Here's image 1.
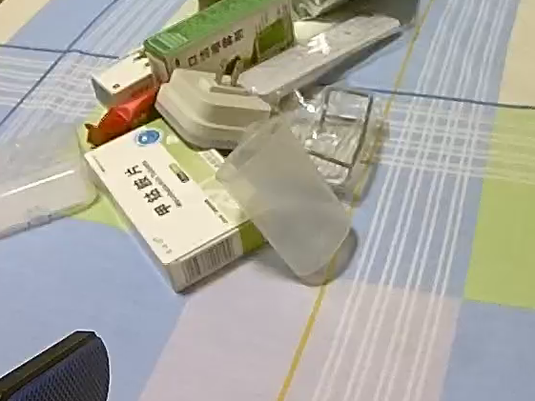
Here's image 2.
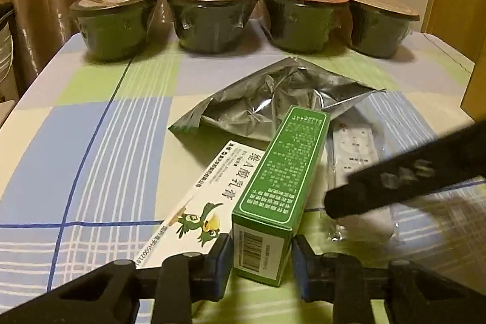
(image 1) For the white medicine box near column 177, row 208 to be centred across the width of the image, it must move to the right.
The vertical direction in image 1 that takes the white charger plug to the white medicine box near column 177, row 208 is down.
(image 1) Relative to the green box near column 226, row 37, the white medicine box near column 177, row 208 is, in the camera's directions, 1.4 centimeters to the left, 11.5 centimeters down and 9.7 centimeters back.
